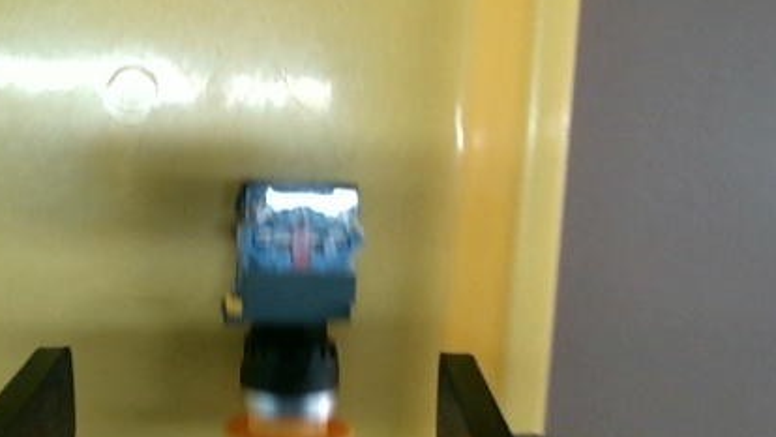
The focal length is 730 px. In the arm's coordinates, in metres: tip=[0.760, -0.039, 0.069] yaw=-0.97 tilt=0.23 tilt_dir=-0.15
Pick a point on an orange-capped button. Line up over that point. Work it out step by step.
Orange-capped button: pixel (298, 291)
Where the gripper would land: (243, 330)
Offset right in the picture ≈ 0.015 m
Offset up in the picture ≈ 0.013 m
Picture right, in the arm's axes = (cos(yaw), sin(yaw)) = (cos(-0.97), sin(-0.97)) = (0.565, -0.825)
Picture up, in the arm's axes = (-sin(yaw), cos(yaw)) = (0.825, 0.565)
Move = offset right × picture right + offset up × picture up = 0.015 × (0.565, -0.825) + 0.013 × (0.825, 0.565) = (0.019, -0.005) m
Target = tip + move = (0.760, -0.039) + (0.019, -0.005) = (0.779, -0.044) m
Length of the move = √(0.019² + (-0.005)²) = 0.01965 m
Lined up before moving (within 0.02 m)? 0.01965 < 0.02, so yes
